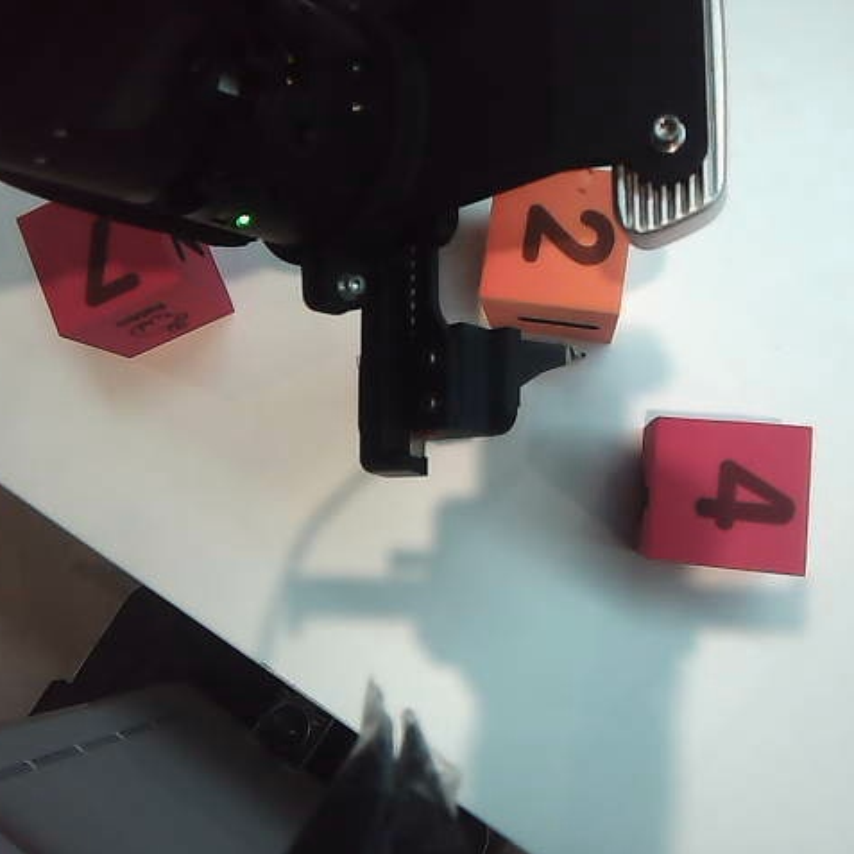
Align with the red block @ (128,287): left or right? left
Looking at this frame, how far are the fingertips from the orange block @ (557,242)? around 21.9 cm
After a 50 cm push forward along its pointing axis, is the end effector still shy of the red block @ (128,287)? no
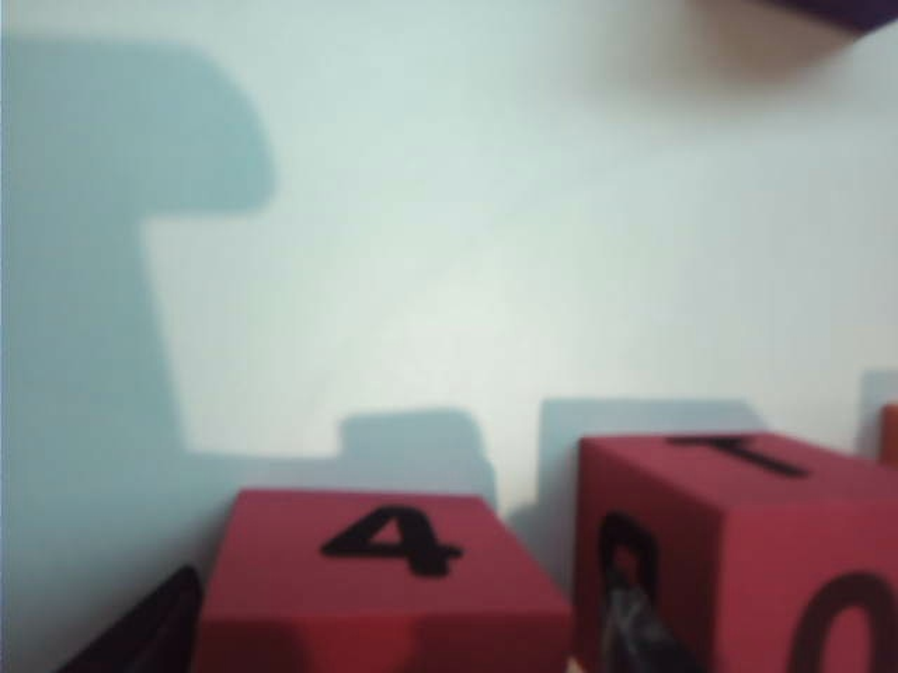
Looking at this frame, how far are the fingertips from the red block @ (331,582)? around 1.1 cm
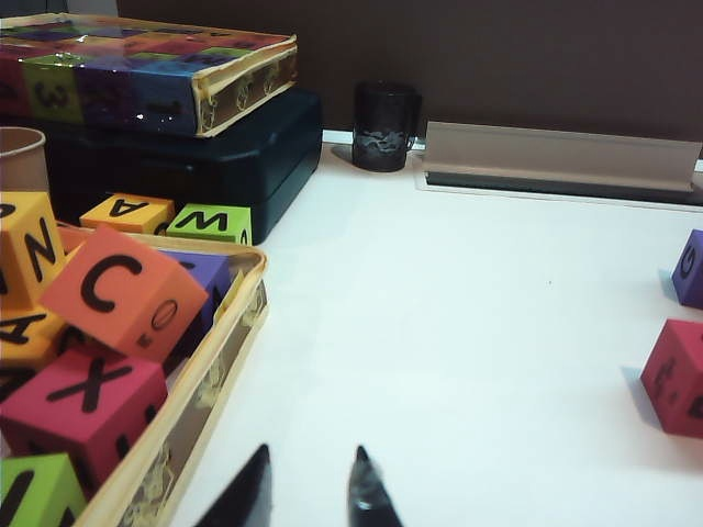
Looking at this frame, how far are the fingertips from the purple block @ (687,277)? around 43.6 cm
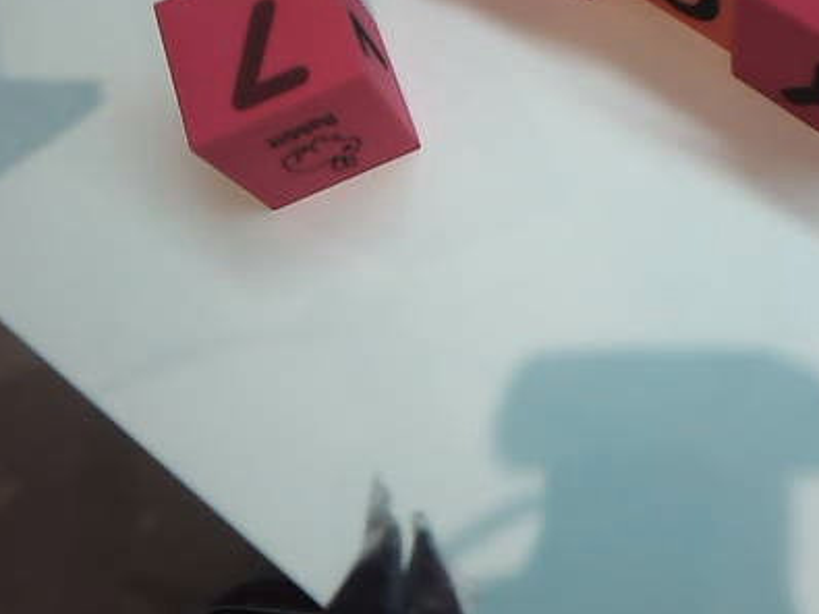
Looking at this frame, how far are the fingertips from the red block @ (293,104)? around 16.5 cm
